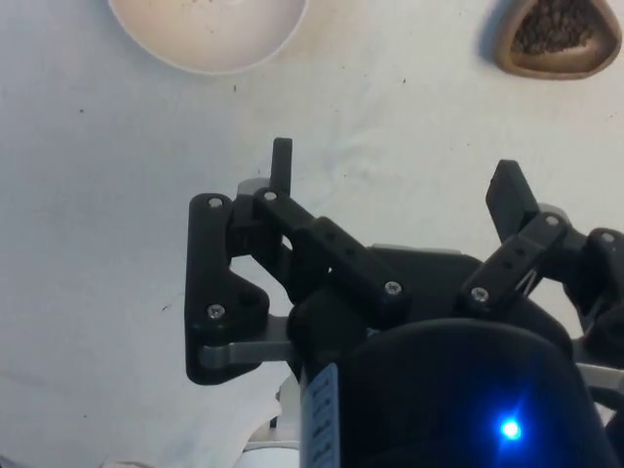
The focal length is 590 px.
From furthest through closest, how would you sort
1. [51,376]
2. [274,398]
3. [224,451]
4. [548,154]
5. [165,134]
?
1. [224,451]
2. [274,398]
3. [51,376]
4. [548,154]
5. [165,134]

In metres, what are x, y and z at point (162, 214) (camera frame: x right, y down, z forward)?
(-0.131, -0.025, 0.514)

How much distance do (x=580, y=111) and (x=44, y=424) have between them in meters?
0.659

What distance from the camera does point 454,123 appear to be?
1.565ft

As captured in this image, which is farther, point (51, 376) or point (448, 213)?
point (51, 376)

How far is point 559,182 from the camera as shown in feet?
1.722

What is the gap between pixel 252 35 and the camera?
0.388m

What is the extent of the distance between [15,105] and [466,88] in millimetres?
337

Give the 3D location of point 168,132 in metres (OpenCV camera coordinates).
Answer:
(-0.113, -0.087, 0.462)

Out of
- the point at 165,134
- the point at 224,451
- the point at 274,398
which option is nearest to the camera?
the point at 165,134

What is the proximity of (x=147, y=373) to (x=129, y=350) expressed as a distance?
44 millimetres

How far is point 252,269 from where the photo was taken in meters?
0.566

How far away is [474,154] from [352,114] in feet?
0.371

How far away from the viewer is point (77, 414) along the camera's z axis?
697mm

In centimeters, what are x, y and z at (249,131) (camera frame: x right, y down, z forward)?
(-5.1, -8.9, 46.6)

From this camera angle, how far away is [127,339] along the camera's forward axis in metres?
0.617

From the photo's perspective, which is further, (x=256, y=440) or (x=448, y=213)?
(x=256, y=440)

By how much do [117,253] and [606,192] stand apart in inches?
17.49

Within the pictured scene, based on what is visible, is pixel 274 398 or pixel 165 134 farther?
pixel 274 398

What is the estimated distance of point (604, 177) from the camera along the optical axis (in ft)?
1.724

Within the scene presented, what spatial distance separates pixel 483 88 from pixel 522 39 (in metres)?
0.046

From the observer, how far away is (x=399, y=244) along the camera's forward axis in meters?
0.559

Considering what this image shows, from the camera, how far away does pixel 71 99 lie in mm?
438
